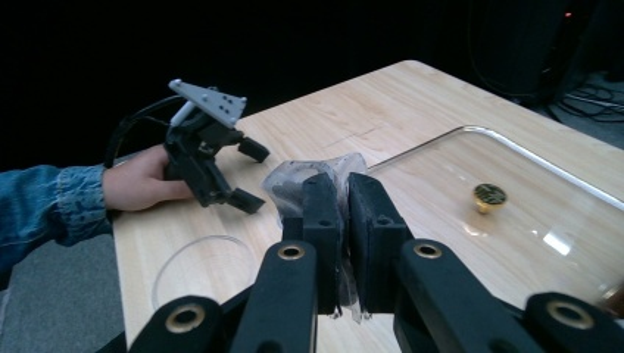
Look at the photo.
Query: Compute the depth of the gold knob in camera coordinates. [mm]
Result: 334
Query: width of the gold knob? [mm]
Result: 32
